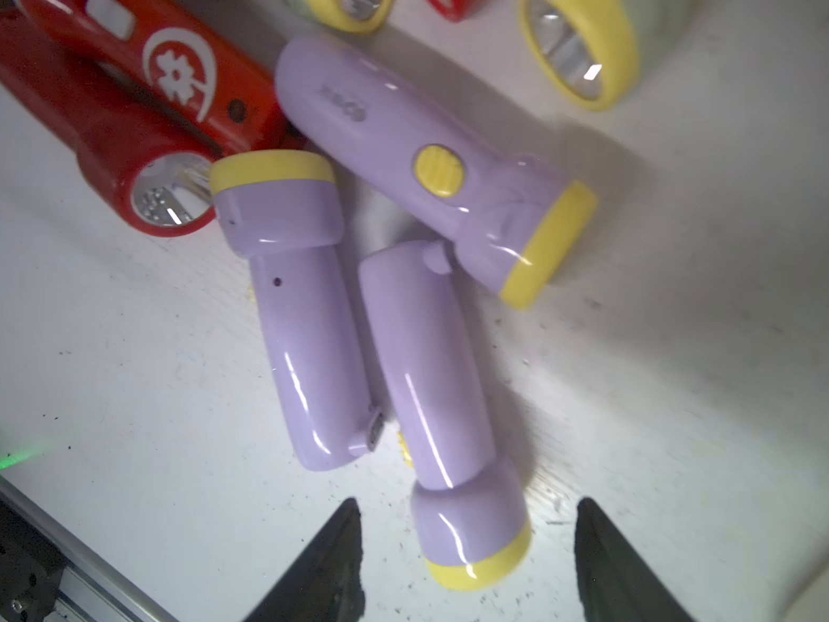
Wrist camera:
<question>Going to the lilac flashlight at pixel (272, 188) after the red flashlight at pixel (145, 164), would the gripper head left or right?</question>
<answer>Right</answer>
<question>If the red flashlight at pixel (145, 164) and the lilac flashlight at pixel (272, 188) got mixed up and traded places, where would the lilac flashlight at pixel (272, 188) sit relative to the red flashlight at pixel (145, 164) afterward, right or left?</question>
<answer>Left</answer>
